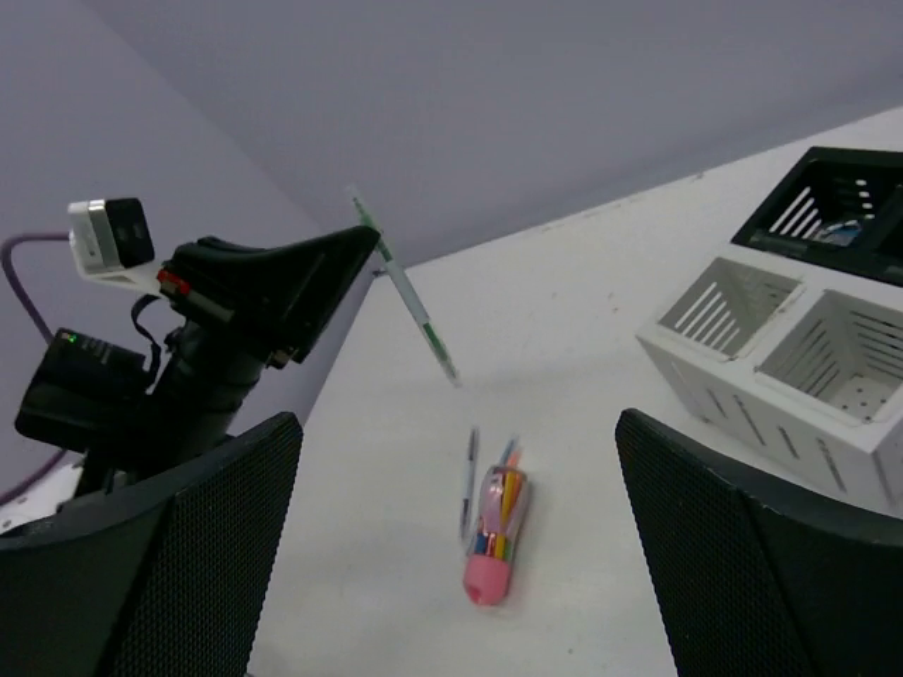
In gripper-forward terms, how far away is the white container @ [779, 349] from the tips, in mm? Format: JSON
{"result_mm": 154}
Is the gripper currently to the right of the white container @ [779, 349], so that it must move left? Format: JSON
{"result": false}
